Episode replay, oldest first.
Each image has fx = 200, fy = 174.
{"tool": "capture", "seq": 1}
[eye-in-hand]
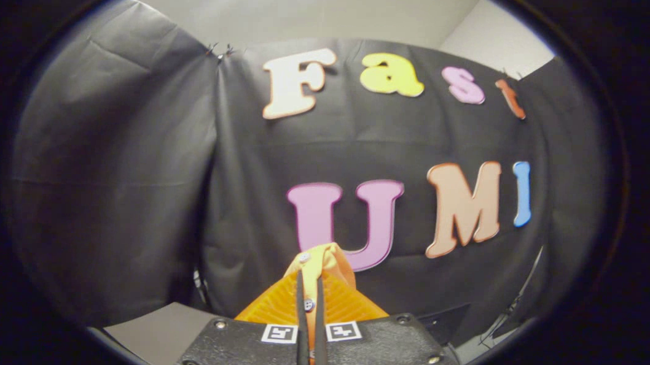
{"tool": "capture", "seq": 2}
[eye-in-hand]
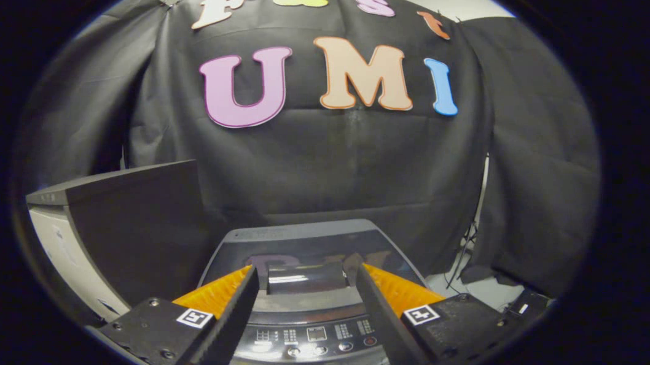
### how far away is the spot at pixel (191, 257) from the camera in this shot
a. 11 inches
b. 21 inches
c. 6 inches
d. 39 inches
a

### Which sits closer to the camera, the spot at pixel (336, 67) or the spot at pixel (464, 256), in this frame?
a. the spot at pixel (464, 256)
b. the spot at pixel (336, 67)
b

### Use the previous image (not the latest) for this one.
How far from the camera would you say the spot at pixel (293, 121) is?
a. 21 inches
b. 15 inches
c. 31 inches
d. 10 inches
a

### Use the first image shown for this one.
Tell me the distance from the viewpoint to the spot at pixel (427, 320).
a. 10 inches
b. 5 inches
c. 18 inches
c

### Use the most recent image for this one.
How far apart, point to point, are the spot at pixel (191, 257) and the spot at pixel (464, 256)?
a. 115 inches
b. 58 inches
b

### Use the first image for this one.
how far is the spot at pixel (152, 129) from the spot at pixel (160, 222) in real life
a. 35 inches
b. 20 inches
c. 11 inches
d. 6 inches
c

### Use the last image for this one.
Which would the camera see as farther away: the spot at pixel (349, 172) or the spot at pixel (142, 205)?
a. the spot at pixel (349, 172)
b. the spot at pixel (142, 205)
a

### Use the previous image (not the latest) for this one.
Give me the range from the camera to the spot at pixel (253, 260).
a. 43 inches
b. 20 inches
b

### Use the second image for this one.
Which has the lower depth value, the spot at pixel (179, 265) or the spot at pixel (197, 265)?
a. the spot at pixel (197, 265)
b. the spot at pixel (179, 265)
b

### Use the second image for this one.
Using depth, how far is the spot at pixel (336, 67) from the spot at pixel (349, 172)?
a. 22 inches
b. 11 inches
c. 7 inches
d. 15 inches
d

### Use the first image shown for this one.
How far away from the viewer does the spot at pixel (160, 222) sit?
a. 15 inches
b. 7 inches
a

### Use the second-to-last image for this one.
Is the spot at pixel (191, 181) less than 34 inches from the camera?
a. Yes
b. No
a

